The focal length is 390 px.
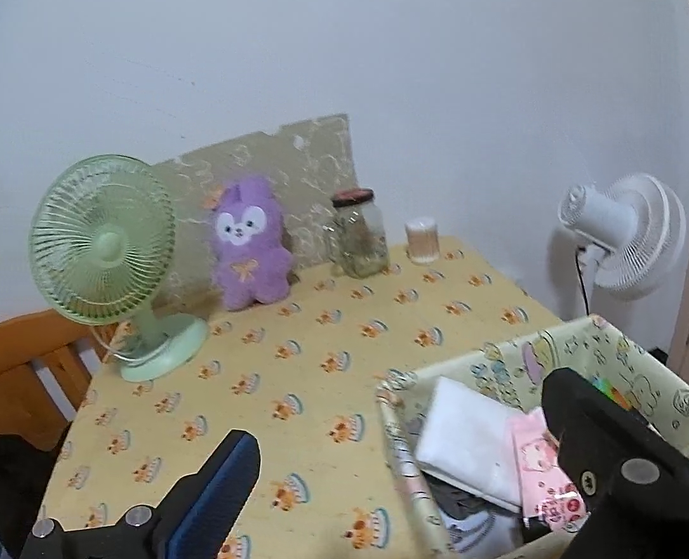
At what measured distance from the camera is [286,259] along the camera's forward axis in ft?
2.175

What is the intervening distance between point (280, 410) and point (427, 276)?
13.10 inches

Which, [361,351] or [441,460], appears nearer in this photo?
[441,460]

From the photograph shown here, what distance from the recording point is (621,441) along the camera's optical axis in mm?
57

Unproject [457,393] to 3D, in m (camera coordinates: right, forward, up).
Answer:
(0.075, 0.246, -0.076)

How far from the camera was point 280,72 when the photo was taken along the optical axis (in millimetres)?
630

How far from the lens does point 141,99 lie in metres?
0.595

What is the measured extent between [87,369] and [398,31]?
95.1cm

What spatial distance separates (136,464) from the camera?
0.365 m

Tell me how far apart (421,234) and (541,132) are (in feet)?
1.311

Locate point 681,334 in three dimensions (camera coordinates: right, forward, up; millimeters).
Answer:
(1167, 986, -161)

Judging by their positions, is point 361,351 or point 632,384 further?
point 361,351

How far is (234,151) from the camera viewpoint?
0.672 m

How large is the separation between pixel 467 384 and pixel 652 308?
117.1 centimetres

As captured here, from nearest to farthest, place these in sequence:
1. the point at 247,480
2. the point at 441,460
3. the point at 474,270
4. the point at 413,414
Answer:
the point at 247,480 < the point at 441,460 < the point at 413,414 < the point at 474,270

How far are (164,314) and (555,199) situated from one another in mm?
883

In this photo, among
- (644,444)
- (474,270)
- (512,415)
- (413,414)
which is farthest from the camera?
(474,270)

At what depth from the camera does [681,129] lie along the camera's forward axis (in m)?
0.772

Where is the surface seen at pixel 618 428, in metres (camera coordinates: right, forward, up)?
(0.054, 0.060, -0.029)

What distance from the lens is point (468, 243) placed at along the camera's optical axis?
815 mm

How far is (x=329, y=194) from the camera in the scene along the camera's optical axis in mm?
732

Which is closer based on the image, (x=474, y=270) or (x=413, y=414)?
(x=413, y=414)

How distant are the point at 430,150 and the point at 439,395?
598 mm
